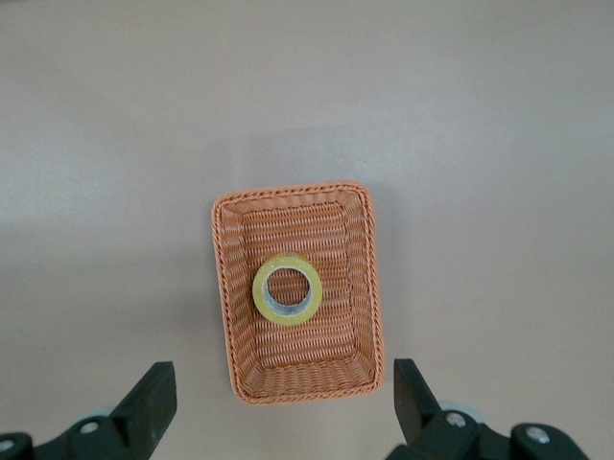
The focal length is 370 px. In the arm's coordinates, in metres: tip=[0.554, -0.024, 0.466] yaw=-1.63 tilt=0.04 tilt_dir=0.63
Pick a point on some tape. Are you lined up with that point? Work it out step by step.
Tape: at (286, 315)
Where the gripper would land: (307, 243)
Gap right in the image ≈ -0.035 m
Gap up in the image ≈ -0.110 m
Image right, in the arm's axes = (cos(yaw), sin(yaw)) = (cos(-1.63), sin(-1.63)) = (-0.059, -0.998)
Image up, in the arm's axes = (-sin(yaw), cos(yaw)) = (0.998, -0.059)
Move = gap right × image right + gap up × image up = -0.035 × (-0.059, -0.998) + (-0.110) × (0.998, -0.059) = (-0.108, 0.041) m
Target = tip + move = (0.554, -0.024) + (-0.108, 0.041) = (0.446, 0.017) m
Distance to move = √((-0.108)² + 0.041²) = 0.116 m
Lined up (within 0.02 m)? 0.116 ≥ 0.02, so no
